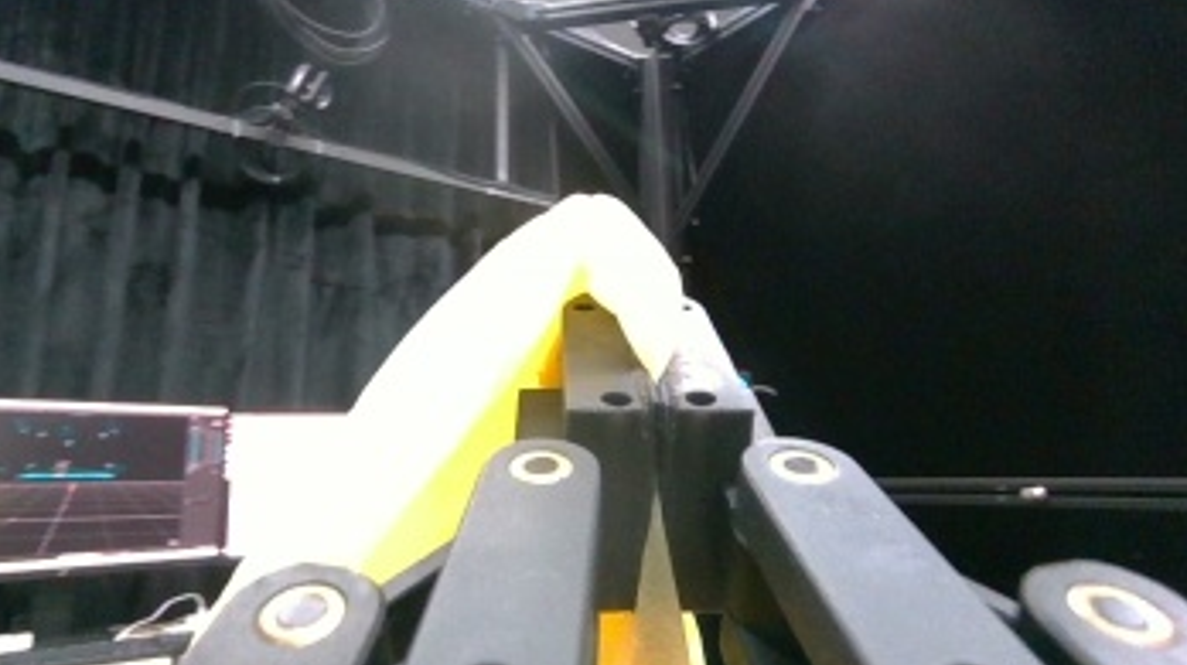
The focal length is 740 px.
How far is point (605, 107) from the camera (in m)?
1.778
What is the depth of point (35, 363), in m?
1.719
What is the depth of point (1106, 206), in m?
1.045
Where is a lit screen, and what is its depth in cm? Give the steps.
Location: (52, 492)
Edge pixels: (46, 404), (46, 571)
Size in the image = 571 − 404 = 167 px
Physical size ≈ 33.7 cm
Distance from the camera = focal length × physical size ÷ size in the image = 740 × 33.7 ÷ 167 = 149.3 cm
